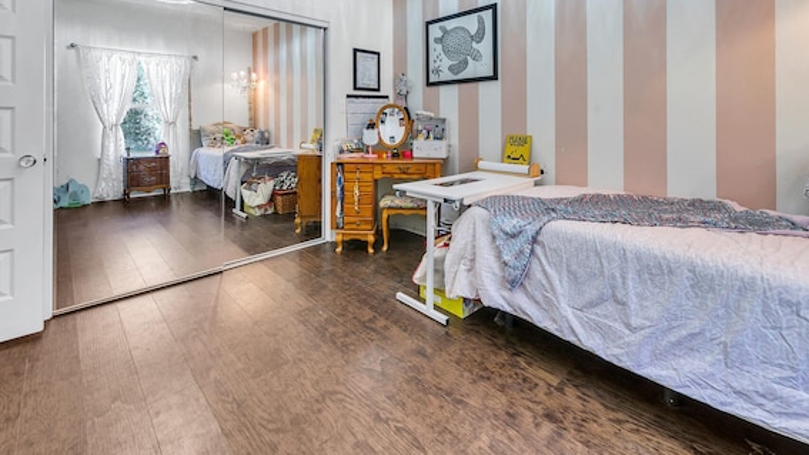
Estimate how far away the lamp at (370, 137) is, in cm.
367.1
